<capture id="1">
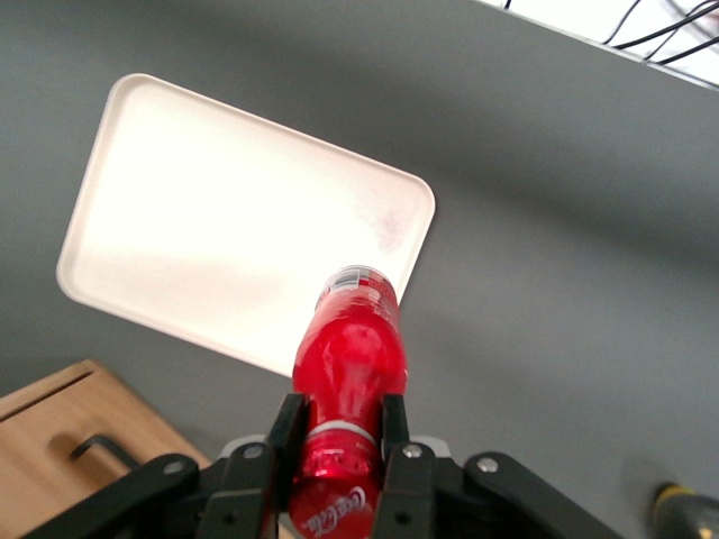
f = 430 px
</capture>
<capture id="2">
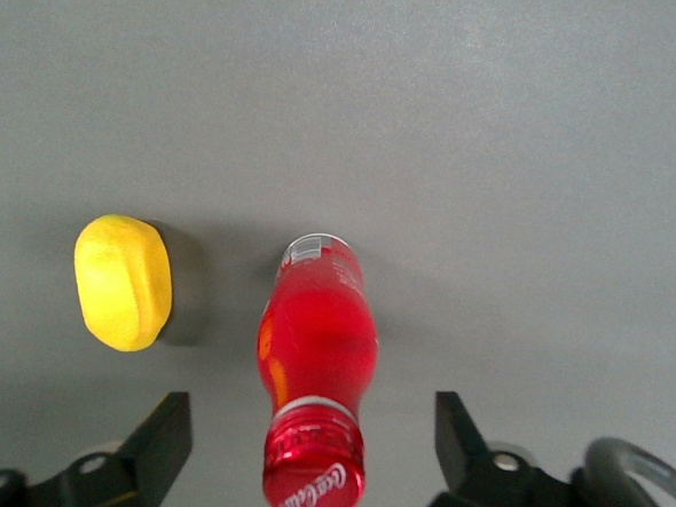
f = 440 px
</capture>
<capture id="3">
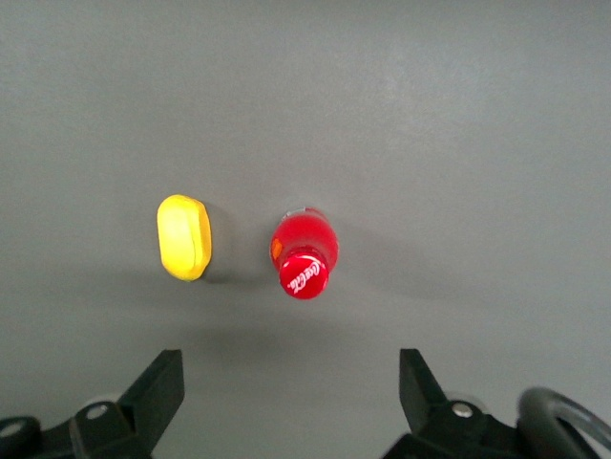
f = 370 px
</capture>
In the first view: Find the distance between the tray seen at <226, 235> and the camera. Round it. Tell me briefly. Maybe 50 cm.
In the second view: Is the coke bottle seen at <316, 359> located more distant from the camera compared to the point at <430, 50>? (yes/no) no
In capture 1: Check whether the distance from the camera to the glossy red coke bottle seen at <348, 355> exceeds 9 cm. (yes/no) yes
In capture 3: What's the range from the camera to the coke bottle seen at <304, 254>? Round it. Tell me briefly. The coke bottle seen at <304, 254> sits about 19 cm away.
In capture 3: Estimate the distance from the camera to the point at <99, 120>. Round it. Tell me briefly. Close to 36 cm.
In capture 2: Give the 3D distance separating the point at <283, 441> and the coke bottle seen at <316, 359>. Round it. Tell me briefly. Estimated: 3 cm.
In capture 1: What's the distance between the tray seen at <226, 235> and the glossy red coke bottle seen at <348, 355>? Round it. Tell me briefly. Best guess: 39 cm.
